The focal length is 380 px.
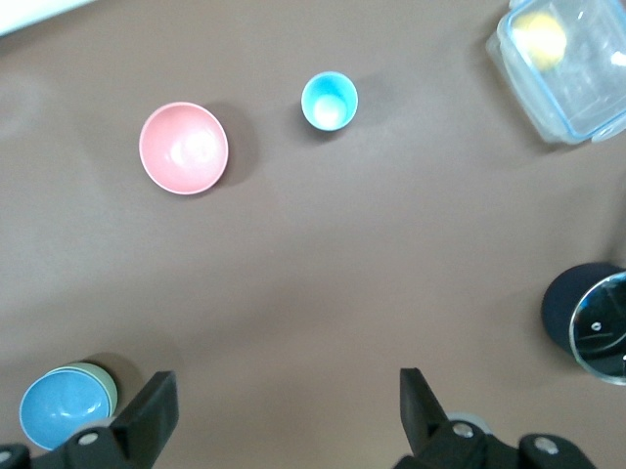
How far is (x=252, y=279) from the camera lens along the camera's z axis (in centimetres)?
63.7

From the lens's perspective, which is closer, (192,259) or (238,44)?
(238,44)

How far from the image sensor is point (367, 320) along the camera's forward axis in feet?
2.083

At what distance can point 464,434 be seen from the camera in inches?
3.96

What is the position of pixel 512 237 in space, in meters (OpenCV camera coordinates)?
(0.313, 0.003, 0.600)

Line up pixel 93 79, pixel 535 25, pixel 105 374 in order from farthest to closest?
pixel 105 374
pixel 93 79
pixel 535 25

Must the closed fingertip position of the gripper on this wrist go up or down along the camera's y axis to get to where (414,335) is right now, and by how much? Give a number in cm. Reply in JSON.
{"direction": "down", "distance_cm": 10.7}

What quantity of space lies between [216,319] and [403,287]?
32.2 cm

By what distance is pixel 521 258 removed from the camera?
23.78 inches

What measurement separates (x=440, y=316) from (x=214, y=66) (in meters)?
0.541

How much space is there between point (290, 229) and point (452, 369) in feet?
1.189

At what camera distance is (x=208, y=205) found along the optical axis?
62.2 cm

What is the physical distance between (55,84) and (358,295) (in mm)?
602

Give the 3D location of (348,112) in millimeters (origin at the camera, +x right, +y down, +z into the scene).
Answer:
(49, -180, 552)

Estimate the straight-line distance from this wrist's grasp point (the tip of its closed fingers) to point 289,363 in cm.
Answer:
51.8

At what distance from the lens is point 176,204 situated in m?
0.625

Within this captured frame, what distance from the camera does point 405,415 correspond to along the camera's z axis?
0.461ft

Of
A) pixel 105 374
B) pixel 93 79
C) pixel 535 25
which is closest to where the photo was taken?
pixel 535 25

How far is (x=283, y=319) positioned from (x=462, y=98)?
17.92 inches

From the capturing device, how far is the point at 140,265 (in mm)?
644

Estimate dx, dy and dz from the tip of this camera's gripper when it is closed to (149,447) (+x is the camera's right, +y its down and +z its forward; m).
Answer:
(-0.044, 0.010, -0.040)

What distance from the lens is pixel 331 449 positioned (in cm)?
67.4

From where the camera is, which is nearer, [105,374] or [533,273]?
[533,273]

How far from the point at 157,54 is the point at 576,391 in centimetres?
88.1

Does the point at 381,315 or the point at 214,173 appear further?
the point at 381,315

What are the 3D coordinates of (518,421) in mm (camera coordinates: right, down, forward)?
(351, 320, 646)

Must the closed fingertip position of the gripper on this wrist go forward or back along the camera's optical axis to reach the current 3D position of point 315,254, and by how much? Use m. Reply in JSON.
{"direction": "forward", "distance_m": 0.460}
